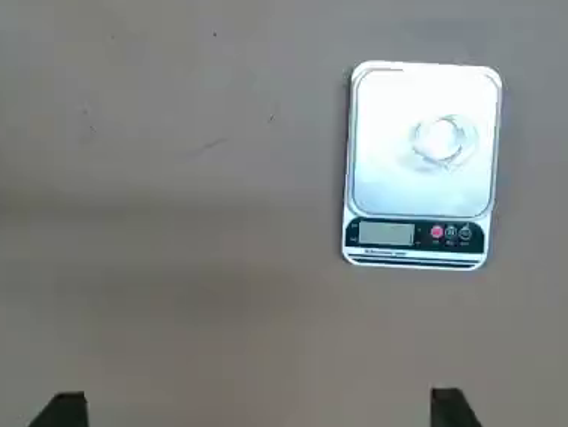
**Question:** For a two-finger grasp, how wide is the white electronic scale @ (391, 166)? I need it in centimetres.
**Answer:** Around 14.6 cm, I'd say.

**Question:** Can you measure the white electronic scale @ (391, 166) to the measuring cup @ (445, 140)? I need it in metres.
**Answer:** I'd say 0.058 m.

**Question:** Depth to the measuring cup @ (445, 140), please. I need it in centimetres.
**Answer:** 56.4 cm from the camera.

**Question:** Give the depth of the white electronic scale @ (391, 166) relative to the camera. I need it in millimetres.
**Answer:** I'd estimate 569 mm.

